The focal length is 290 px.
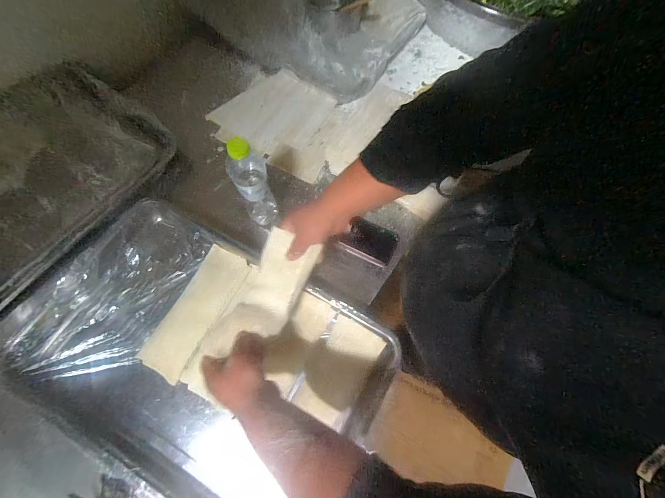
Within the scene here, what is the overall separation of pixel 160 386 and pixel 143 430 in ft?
0.225

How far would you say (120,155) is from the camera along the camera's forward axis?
642 mm

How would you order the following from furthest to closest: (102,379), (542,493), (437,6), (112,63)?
(437,6) > (112,63) > (102,379) > (542,493)

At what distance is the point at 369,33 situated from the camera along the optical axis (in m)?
0.825

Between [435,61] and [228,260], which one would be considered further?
[435,61]

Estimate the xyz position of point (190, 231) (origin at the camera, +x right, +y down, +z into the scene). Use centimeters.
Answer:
(-29.1, -3.7, 60.2)

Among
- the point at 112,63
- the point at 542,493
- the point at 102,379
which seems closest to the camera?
the point at 542,493

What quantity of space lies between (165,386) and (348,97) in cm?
74.4

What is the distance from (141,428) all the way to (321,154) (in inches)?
25.32

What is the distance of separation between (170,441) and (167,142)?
603mm

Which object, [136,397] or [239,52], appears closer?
[136,397]

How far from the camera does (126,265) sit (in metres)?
0.537

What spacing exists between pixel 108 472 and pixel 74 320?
0.260m

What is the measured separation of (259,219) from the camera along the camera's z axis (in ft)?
2.087

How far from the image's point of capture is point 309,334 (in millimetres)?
546

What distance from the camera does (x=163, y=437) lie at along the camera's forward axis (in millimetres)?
505

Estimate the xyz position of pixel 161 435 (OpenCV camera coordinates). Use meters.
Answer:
(-0.294, 0.320, 0.505)

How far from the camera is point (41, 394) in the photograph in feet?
1.633

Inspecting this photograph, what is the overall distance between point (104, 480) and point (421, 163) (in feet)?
2.242

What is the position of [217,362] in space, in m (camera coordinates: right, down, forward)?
(-0.167, 0.165, 0.428)

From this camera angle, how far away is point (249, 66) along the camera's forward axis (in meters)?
0.772

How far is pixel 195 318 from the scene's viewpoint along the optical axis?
22.25 inches

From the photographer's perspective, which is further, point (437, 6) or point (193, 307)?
point (437, 6)
